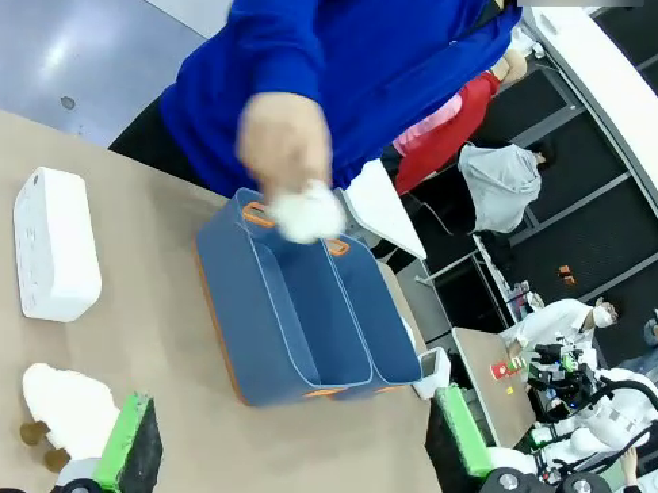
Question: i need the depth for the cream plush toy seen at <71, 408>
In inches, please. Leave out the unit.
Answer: 13.9

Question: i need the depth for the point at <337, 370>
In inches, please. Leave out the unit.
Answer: 28.1

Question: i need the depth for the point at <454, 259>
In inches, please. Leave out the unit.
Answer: 178.7

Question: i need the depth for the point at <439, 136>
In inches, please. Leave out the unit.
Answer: 105.3

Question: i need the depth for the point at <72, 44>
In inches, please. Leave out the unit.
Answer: 89.3

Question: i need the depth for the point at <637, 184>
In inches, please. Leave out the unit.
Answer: 151.9

